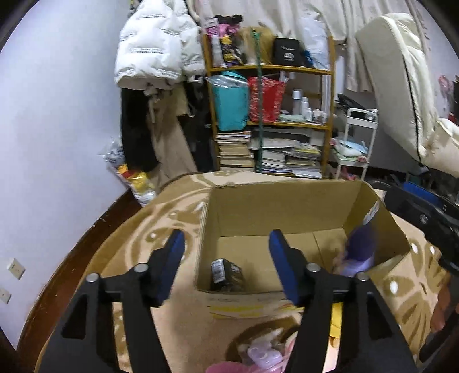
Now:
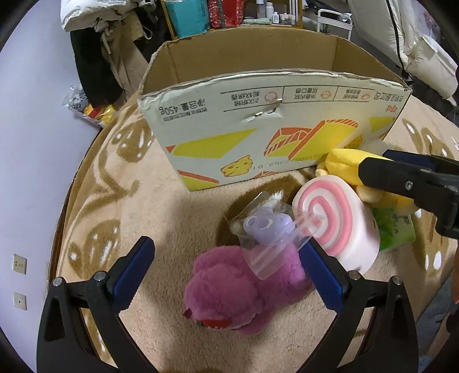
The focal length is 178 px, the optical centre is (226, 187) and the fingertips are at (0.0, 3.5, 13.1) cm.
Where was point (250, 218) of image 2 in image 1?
[253, 348]
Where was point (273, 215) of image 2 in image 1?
[269, 350]
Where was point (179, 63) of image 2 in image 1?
[222, 214]
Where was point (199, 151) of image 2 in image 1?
[228, 310]
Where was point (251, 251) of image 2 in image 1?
[248, 369]
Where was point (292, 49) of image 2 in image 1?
[318, 200]
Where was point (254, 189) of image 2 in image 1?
[261, 324]
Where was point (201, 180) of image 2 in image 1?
[224, 316]
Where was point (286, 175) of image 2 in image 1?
[288, 316]
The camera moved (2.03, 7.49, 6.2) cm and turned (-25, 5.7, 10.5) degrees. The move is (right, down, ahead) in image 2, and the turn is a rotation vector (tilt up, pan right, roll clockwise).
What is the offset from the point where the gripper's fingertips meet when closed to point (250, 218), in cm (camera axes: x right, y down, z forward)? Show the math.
In image 1: (253, 348)
Lens distortion: too large to triangulate
Estimated depth ≈ 14.7 cm
Right of the camera = (x − centre x) × depth ÷ focal length = (250 − 226) × 14.7 ÷ 178 = 2.0 cm
Down from the camera = (y − centre y) × depth ÷ focal length = (218 − 187) × 14.7 ÷ 178 = 2.6 cm
Offset = (right, down, depth) − fingertips = (2.0, 2.6, 14.7) − (0.0, 3.5, 13.1) = (2.0, -0.9, 1.6) cm
Between the fingers? no
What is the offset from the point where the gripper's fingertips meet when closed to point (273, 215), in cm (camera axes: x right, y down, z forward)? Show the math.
In image 1: (269, 350)
Lens distortion: too large to triangulate
Estimated depth ≈ 13.1 cm
Right of the camera = (x − centre x) × depth ÷ focal length = (273 − 226) × 13.1 ÷ 178 = 3.5 cm
Down from the camera = (y − centre y) × depth ÷ focal length = (215 − 187) × 13.1 ÷ 178 = 2.1 cm
Offset = (right, down, depth) − fingertips = (3.5, 2.1, 13.1) − (0.0, 3.5, 13.1) = (3.5, -1.4, 0.0) cm
Between the fingers? maybe
